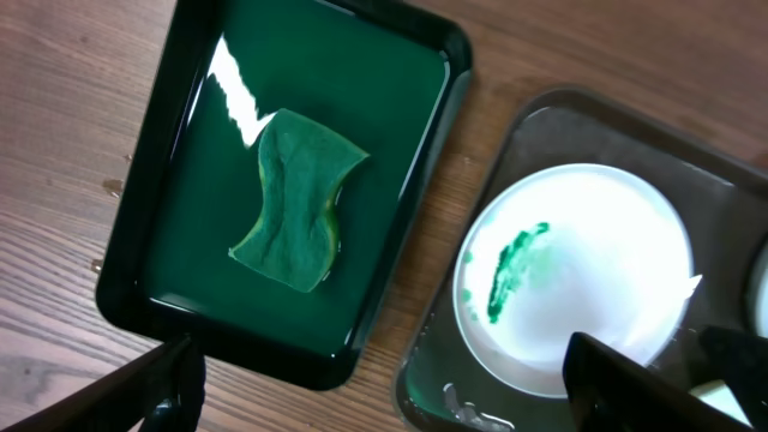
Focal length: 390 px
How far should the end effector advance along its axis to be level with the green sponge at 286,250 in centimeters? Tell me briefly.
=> 16.3 cm along the approach axis.
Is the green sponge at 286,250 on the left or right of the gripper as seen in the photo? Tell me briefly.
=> From what I can see, left.
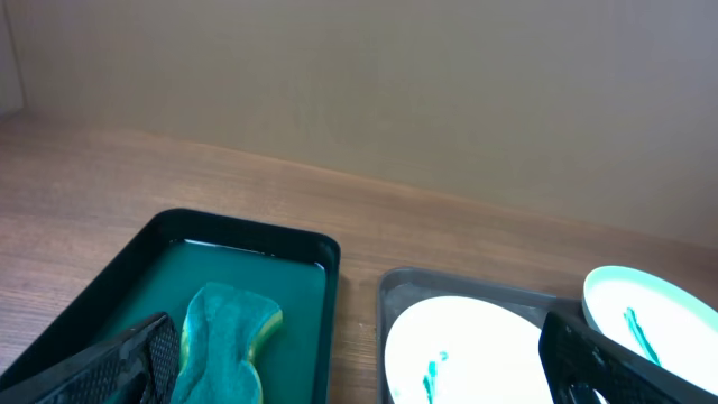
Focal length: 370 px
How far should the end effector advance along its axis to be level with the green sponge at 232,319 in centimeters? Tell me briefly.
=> 13.8 cm along the approach axis.
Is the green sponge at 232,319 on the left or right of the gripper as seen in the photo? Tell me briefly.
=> From what I can see, left.
